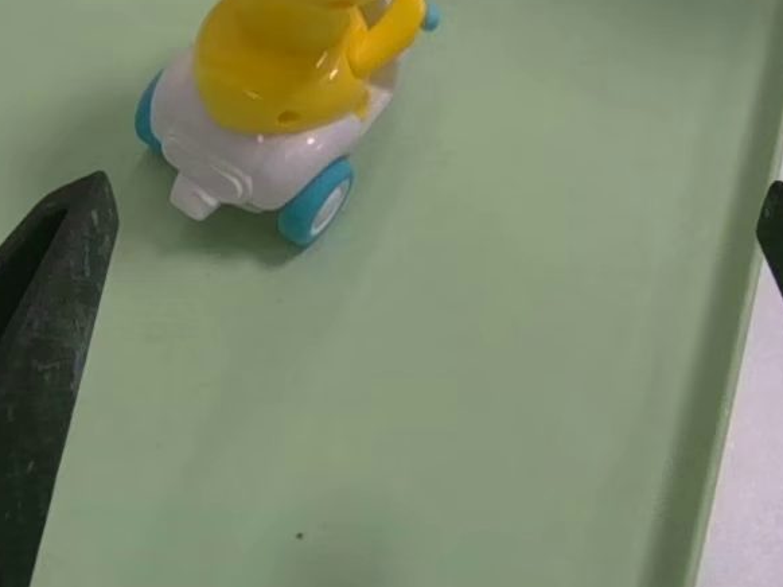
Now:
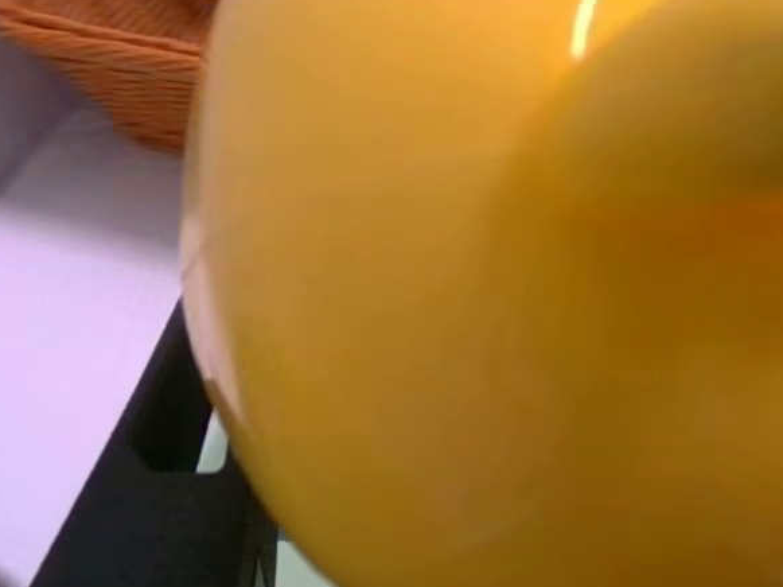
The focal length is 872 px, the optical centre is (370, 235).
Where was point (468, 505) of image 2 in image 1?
moved
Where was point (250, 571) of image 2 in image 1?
on the gripper
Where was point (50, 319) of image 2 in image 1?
out of view
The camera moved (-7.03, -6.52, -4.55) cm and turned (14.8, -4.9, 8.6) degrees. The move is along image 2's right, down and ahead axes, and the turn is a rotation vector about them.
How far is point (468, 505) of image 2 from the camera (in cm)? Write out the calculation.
Match in image 1: it moved, so can't triangulate
Estimated depth ≈ 6.2 cm
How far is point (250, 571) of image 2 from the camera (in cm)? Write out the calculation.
Match in image 1: it moves with the camera, so can't triangulate
Estimated depth ≈ 7.9 cm
